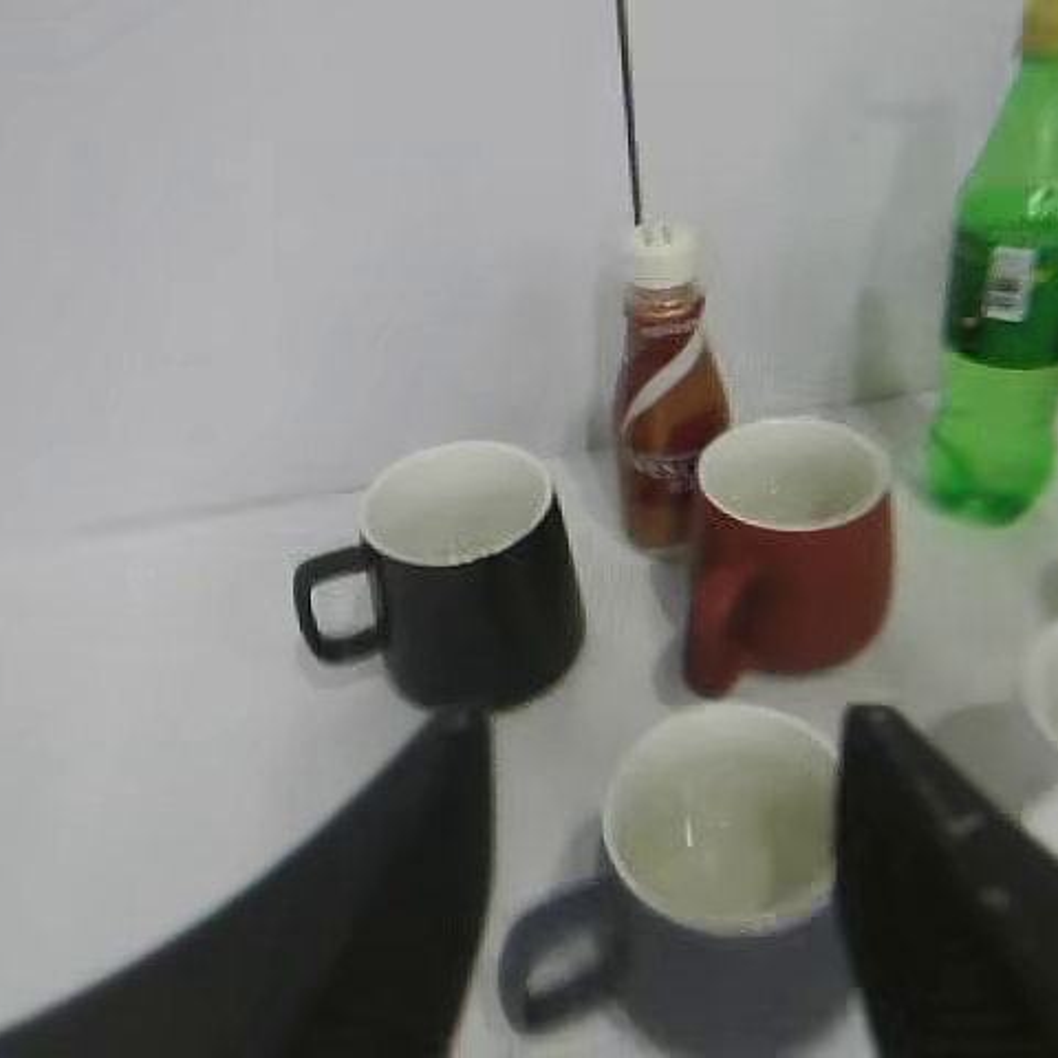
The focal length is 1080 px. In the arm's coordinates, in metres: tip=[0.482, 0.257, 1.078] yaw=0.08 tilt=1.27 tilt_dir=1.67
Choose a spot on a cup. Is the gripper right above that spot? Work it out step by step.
Cup: pixel (505, 622)
Spot straight below the gripper: below the picture
Error right in the picture ≈ -0.068 m
Error up in the picture ≈ 0.236 m
Picture right, in the arm's axes = (cos(yaw), sin(yaw)) = (cos(0.08), sin(0.08)) = (0.997, 0.080)
Picture up, in the arm's axes = (-sin(yaw), cos(yaw)) = (-0.080, 0.997)
Move = error right × picture right + error up × picture up = -0.068 × (0.997, 0.080) + 0.236 × (-0.080, 0.997) = (-0.087, 0.230) m
New position = tip + move = (0.482, 0.257) + (-0.087, 0.230) = (0.395, 0.487) m
Distance to move = √((-0.087)² + 0.230²) = 0.246 m
Lined up (within 0.02 m)? 0.246 ≥ 0.02, so no
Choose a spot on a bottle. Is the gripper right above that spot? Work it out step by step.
Bottle: pixel (1034, 197)
Spot straight below the gripper: below the picture
Error right in the picture ≈ 0.151 m
Error up in the picture ≈ 0.349 m
Picture right, in the arm's axes = (cos(yaw), sin(yaw)) = (cos(0.08), sin(0.08)) = (0.997, 0.080)
Picture up, in the arm's axes = (-sin(yaw), cos(yaw)) = (-0.080, 0.997)
Move = error right × picture right + error up × picture up = 0.151 × (0.997, 0.080) + 0.349 × (-0.080, 0.997) = (0.123, 0.360) m
New position = tip + move = (0.482, 0.257) + (0.123, 0.360) = (0.605, 0.617) m
Distance to move = √(0.123² + 0.360²) = 0.380 m
Lined up (within 0.02 m)? 0.380 ≥ 0.02, so no
